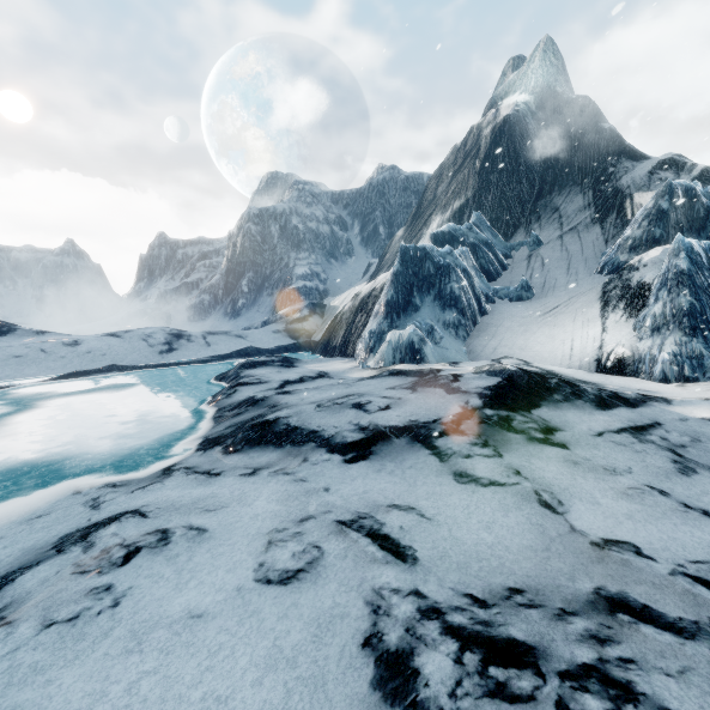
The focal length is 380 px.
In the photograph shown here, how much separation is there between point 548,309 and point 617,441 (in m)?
16.0

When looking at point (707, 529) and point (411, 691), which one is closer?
point (411, 691)

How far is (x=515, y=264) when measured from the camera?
30.9 meters

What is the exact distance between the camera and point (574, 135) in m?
37.6

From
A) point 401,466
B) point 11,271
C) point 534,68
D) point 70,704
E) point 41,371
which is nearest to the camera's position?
point 70,704

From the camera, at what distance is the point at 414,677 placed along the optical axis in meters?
2.99

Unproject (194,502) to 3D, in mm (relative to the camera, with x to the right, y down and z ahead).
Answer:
(-2740, 2519, 6628)

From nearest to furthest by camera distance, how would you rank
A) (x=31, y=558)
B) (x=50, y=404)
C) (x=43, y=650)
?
1. (x=43, y=650)
2. (x=31, y=558)
3. (x=50, y=404)

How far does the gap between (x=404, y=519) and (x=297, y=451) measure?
3.57 meters

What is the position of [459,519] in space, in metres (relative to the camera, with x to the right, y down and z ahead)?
(1.54, 2.41, 5.60)

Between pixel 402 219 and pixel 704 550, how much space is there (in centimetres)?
7099

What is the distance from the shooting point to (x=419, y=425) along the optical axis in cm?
888

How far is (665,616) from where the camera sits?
3422 mm

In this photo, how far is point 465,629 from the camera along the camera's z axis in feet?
11.2

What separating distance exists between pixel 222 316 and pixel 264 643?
6235cm

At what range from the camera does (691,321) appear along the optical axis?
14856mm

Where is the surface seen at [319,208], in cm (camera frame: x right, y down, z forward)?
(-680, -2804, 7354)

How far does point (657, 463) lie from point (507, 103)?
4989 centimetres

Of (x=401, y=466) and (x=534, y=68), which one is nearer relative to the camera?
(x=401, y=466)

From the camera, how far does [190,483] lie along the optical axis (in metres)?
7.51

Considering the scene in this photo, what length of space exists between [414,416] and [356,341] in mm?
16743

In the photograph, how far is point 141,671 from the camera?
3.41 m

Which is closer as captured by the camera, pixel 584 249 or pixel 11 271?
pixel 584 249
